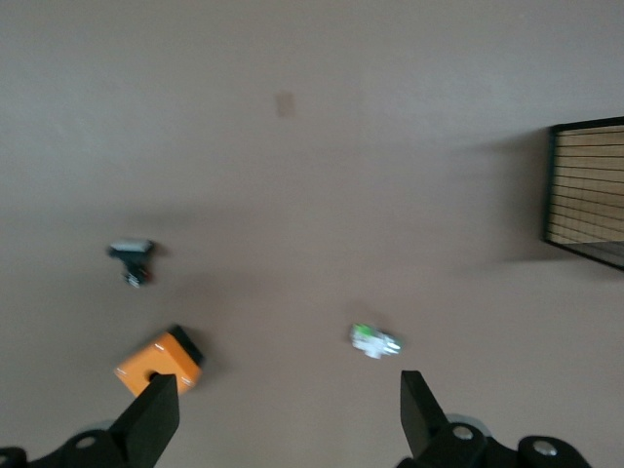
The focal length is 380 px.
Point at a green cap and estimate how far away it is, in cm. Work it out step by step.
Location: (375, 342)
Opposite edges: (350, 332), (397, 353)
Span in pixels = sqrt((397 - 350)^2 + (353 - 332)^2) = 51 px
True span: about 7.4 cm
Distance = focal length * true span / span in pixels = 380 * 7.4 / 51 = 55.1 cm
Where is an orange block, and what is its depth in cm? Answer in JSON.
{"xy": [156, 363], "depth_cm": 49.6}
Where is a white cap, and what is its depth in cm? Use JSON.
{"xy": [132, 255], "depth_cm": 49.7}
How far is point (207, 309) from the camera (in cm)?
54.9
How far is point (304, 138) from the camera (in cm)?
49.6
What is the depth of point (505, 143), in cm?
49.9
